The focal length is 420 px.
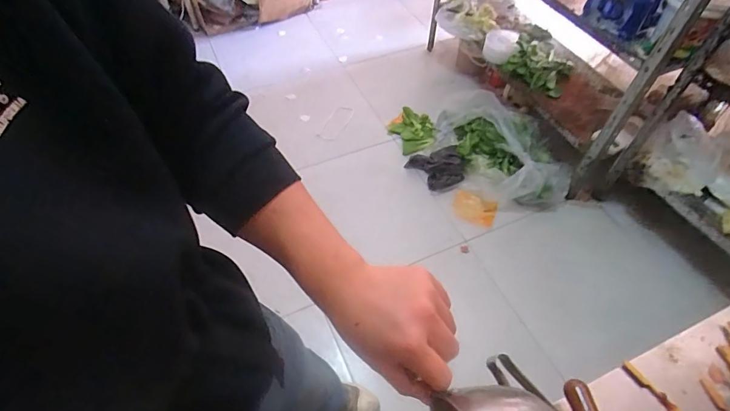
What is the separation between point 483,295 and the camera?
1469 mm

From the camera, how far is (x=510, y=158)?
1717 millimetres

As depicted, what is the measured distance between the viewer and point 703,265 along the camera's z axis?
58.86 inches

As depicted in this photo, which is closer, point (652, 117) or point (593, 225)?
point (652, 117)

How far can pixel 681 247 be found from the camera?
5.083 ft

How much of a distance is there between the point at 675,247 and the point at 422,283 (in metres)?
1.651

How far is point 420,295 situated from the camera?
1.096 ft

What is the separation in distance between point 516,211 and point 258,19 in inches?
67.11

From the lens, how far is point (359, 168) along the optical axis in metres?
1.793

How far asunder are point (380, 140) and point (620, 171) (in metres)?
0.950

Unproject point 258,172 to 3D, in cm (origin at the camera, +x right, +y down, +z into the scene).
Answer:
(-9.5, -3.0, 37.5)

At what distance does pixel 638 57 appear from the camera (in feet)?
4.125

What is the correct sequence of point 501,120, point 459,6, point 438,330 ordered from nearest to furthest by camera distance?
1. point 438,330
2. point 501,120
3. point 459,6

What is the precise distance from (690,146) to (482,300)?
0.867 metres

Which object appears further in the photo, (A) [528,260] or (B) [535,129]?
(B) [535,129]

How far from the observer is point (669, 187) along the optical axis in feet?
4.717

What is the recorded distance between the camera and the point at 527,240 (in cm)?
157.9

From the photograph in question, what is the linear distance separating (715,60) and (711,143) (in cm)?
30.6

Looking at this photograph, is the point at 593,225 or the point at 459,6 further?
the point at 459,6

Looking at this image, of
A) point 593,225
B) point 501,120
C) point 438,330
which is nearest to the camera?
point 438,330

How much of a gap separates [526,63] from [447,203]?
0.665 meters

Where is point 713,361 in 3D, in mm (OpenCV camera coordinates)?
(458, 205, 550)

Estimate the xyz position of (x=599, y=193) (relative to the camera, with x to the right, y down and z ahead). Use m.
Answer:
(0.934, -0.049, 1.663)
